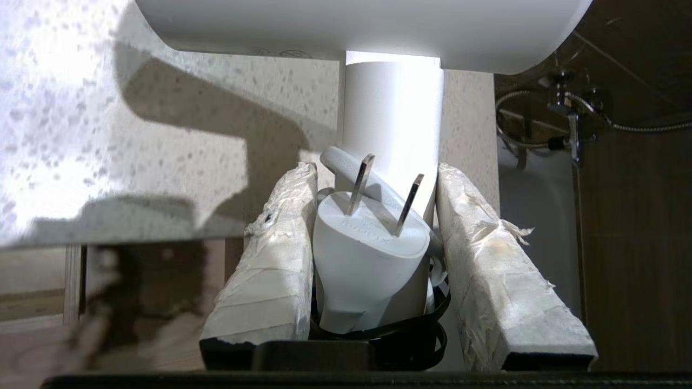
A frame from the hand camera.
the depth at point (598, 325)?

101.3 centimetres

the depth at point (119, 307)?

63.7 centimetres

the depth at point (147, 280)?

66.6 centimetres

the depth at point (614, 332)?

98.4 centimetres

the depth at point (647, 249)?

91.7 centimetres

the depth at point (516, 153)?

80.3 centimetres

